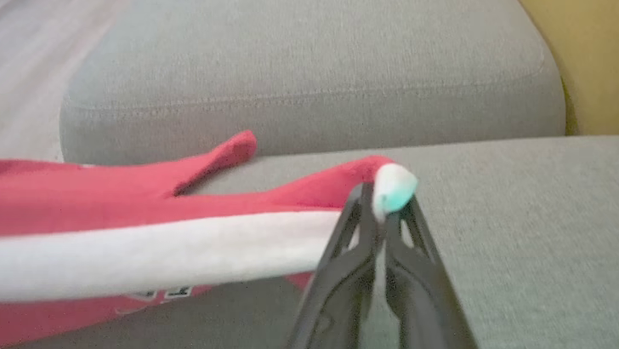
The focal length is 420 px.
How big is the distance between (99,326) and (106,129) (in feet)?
0.94

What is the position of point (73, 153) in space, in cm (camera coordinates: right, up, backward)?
(-24.3, 2.2, -47.7)

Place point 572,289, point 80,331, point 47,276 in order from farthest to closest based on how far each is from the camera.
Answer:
point 80,331, point 572,289, point 47,276

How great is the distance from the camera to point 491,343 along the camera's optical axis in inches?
6.92

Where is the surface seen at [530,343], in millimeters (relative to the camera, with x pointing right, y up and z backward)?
(96, -74, -173)

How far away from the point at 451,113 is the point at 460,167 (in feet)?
0.47

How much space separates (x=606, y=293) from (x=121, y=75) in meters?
0.46

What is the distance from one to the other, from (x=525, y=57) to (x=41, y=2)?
179.6cm

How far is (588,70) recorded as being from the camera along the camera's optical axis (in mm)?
396

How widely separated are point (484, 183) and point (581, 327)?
0.341 ft

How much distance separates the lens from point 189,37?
1.568ft

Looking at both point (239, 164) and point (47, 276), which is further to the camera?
point (239, 164)

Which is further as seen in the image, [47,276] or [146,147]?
[146,147]

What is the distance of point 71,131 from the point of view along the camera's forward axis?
0.47m

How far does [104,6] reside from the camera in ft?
5.07

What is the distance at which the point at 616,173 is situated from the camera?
250mm

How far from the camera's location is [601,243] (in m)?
0.21

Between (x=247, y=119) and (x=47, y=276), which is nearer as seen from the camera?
(x=47, y=276)

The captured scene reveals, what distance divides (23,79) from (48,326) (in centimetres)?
125.7

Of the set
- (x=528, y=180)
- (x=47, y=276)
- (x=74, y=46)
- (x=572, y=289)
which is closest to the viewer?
(x=47, y=276)

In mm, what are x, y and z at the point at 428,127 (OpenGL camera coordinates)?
(120, 47, -408)

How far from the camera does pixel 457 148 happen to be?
0.30 meters

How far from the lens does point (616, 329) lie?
170 millimetres
